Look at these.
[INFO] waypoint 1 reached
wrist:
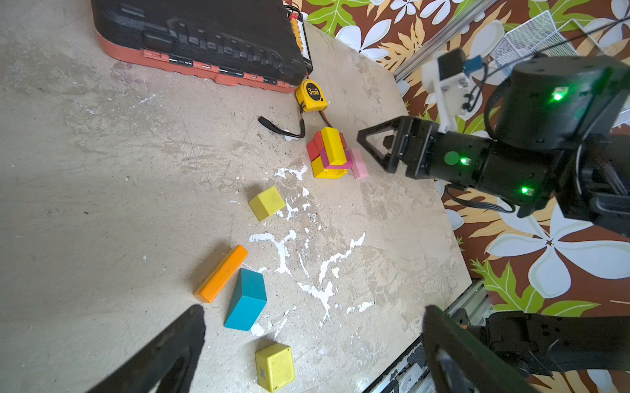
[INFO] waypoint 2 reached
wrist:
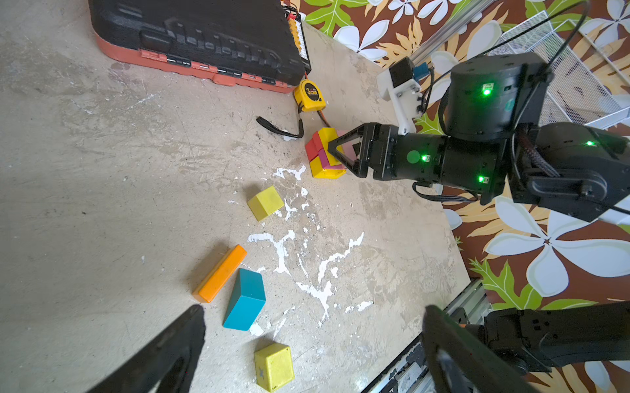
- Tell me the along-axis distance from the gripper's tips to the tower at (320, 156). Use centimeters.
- Around 29.5 cm forward.
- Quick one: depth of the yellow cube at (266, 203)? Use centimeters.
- The depth is 27.9 cm.
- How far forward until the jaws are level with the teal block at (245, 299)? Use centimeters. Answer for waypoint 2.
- Approx. 9.9 cm.
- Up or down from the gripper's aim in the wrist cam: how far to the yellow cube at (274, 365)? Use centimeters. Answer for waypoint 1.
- About 16.0 cm down.
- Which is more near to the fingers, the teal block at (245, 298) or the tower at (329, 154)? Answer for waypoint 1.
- The teal block sits closer.
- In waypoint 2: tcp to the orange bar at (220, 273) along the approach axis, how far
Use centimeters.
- Estimated 10.4 cm.
